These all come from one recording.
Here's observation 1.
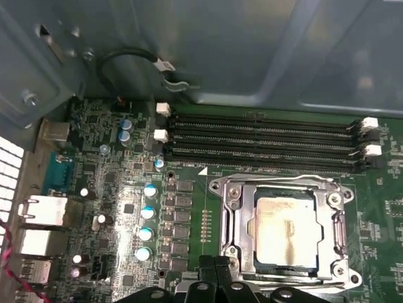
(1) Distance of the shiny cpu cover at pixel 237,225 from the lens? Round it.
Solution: Estimated at 18 centimeters.
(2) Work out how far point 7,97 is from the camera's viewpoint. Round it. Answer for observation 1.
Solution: 13 centimeters from the camera.
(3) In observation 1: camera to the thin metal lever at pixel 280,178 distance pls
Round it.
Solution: That's 20 centimeters.
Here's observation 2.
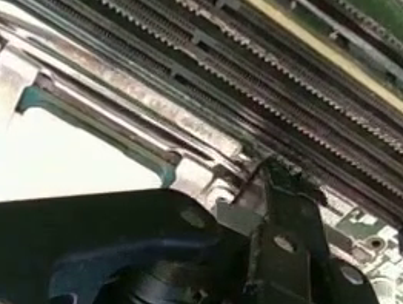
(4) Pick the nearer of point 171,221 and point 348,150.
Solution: Point 171,221 is in front.
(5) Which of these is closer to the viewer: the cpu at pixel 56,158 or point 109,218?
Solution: That would be point 109,218.
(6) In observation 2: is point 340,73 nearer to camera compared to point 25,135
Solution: Yep
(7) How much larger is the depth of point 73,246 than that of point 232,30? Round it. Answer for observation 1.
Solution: Point 73,246 is farther by 3 centimeters.
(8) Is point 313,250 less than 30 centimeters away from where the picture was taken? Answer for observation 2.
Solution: Yep
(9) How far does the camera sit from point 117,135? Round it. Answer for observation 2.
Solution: The depth is 16 centimeters.
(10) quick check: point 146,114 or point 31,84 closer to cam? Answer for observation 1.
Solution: Point 31,84 is closest.
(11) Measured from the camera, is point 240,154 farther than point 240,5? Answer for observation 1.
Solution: Yep
